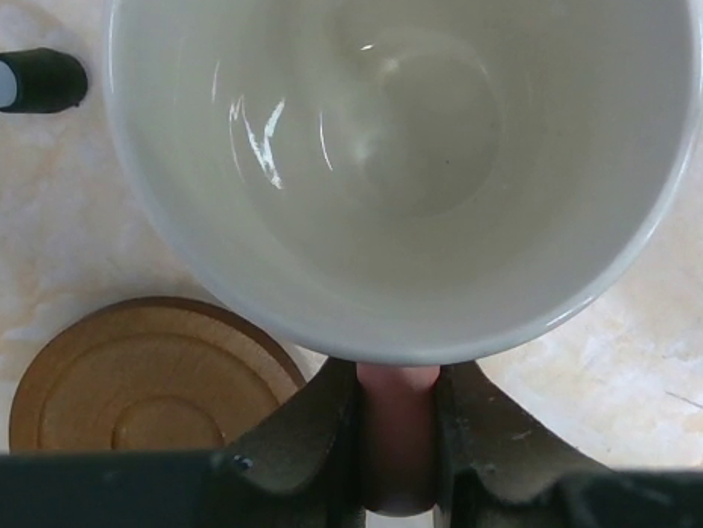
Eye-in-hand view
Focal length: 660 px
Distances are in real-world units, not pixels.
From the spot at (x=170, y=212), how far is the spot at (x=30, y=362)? 0.181 m.
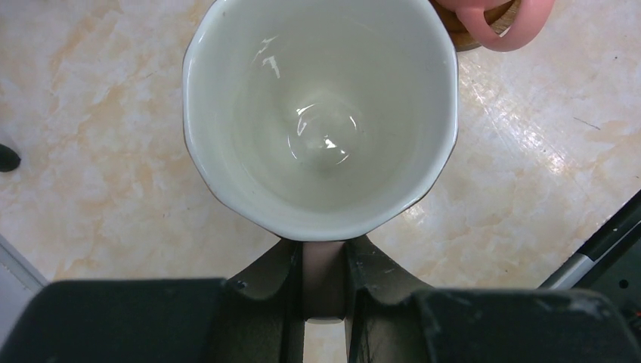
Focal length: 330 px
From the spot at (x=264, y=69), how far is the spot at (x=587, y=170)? 0.241 m.
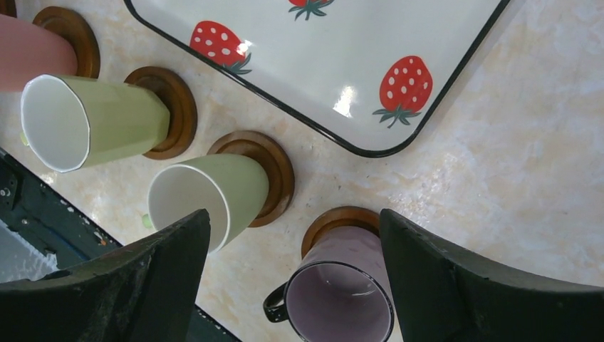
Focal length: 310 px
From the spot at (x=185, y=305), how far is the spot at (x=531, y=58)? 0.303 m.
